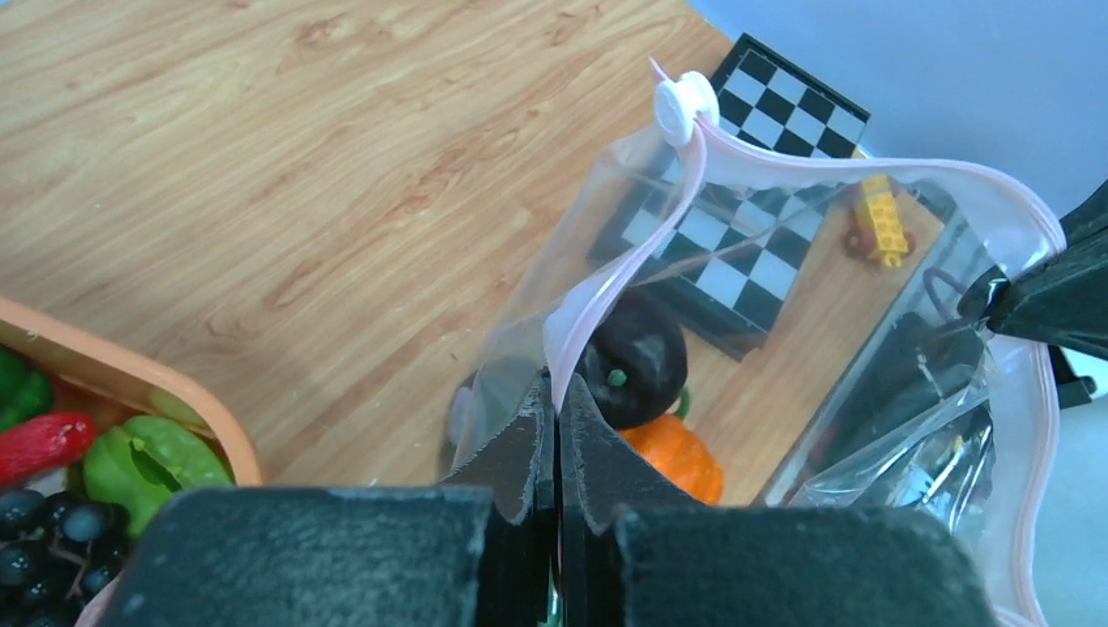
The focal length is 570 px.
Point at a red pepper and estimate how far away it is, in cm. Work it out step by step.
Location: (43, 444)
Edge pixels: (35, 418), (53, 470)
Apparent size = √((53 − 35)² + (470 − 418)²) = 55 px
Actual size ≈ 2.6 cm
Depth = focal length × actual size ÷ apparent size = 570 × 2.6 ÷ 55 = 26.9 cm
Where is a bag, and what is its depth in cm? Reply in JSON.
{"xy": [744, 281], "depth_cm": 47.3}
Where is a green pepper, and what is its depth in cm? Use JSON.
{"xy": [25, 385], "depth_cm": 28.5}
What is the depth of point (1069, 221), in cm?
14.7
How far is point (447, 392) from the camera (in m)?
0.416
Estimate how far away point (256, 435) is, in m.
0.377
